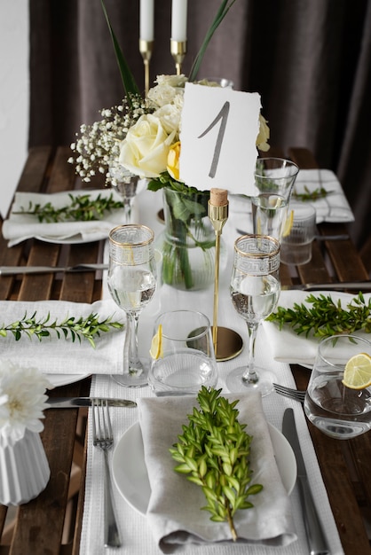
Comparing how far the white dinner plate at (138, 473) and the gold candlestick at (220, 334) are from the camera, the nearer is the white dinner plate.
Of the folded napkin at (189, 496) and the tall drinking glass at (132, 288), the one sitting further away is the tall drinking glass.
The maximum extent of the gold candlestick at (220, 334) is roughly 0.24 m.
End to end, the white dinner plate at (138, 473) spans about 0.22 m.
